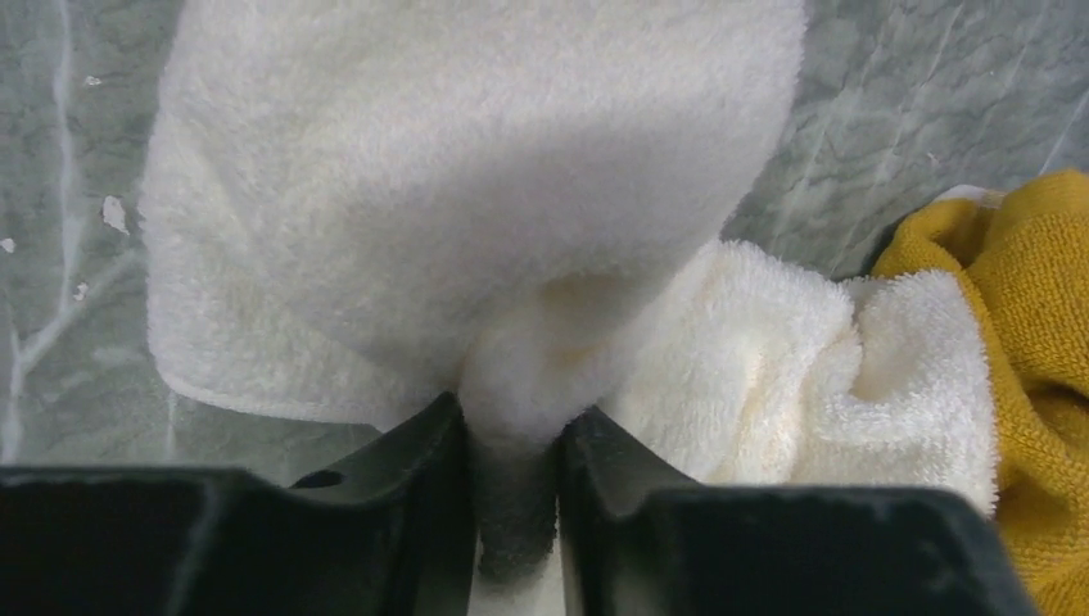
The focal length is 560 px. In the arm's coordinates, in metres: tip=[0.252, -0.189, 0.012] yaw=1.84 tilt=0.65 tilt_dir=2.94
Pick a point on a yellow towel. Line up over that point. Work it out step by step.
Yellow towel: at (1011, 249)
Spot straight below the gripper: (512, 365)
Error right in the image ~ 0.132 m
Error up in the image ~ 0.033 m
Image right, in the arm's axes = (cos(yaw), sin(yaw)) = (cos(1.84), sin(1.84)) = (-0.266, 0.964)
Image up, in the arm's axes = (-sin(yaw), cos(yaw)) = (-0.964, -0.266)
Move = error right * image right + error up * image up = 0.132 * (-0.266, 0.964) + 0.033 * (-0.964, -0.266) = (-0.067, 0.118) m
Goal = tip + move = (0.252, -0.189) + (-0.067, 0.118) = (0.185, -0.071) m
Length of the move = sqrt((-0.067)**2 + 0.118**2) = 0.136 m
Lined up to begin with (within 0.02 m)? 0.136 >= 0.02, so no
